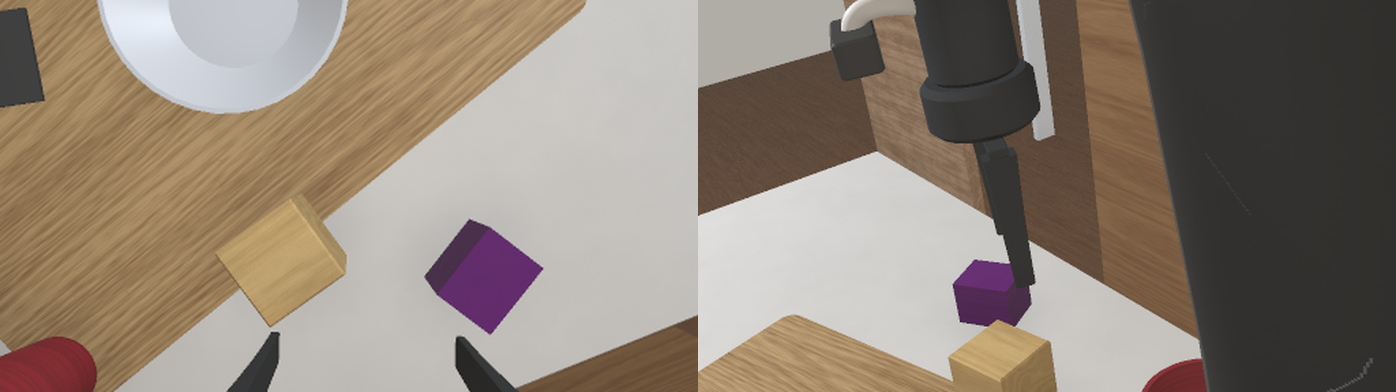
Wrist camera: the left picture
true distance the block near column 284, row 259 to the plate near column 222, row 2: 7 inches
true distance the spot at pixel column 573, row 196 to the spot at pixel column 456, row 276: 4 inches
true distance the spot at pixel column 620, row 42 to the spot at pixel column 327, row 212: 9 inches
